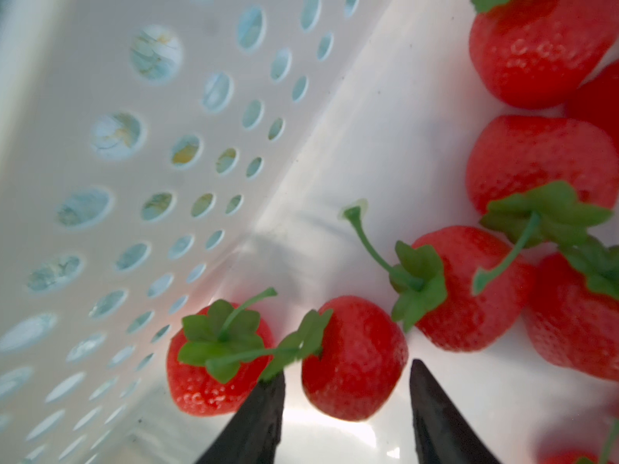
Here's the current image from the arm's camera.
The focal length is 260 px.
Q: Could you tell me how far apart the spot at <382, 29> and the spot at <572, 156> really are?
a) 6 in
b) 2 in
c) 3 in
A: c)
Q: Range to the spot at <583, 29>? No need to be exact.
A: 2 in
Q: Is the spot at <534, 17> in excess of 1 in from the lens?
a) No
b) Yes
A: b)
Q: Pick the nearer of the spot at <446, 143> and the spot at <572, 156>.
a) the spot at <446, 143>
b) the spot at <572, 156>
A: b)
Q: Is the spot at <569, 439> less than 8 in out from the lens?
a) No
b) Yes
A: b)
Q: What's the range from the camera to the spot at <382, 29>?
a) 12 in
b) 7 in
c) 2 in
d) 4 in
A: d)
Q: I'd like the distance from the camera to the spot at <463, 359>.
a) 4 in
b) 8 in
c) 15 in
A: a)
